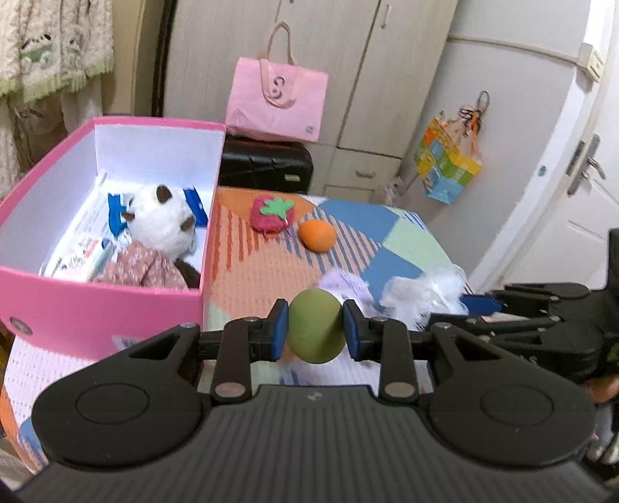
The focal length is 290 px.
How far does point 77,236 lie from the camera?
10.54 inches

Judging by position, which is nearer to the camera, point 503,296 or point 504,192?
point 503,296

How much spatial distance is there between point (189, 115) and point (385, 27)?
2.668 ft

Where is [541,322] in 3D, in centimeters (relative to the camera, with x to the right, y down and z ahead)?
(15.1, 5.5, 13.9)

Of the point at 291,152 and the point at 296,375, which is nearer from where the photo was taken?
the point at 296,375

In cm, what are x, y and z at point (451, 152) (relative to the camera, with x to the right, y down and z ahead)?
(45.0, -27.9, 83.1)

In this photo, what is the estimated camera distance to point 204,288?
161 mm

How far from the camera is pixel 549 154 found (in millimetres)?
581

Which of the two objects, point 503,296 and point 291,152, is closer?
point 503,296

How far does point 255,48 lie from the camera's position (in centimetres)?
83.0

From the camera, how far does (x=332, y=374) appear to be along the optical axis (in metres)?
0.244

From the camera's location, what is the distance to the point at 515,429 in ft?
0.125

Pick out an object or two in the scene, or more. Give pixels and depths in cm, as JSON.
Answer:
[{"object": "white plush panda", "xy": [163, 224], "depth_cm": 24.9}, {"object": "green ball", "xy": [317, 327], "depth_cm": 14.2}]

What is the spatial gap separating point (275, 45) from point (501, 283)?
3.833 ft

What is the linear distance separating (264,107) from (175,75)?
359 mm

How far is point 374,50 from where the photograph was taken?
920 mm

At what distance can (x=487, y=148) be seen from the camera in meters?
0.801

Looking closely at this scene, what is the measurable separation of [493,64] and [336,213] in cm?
88.5
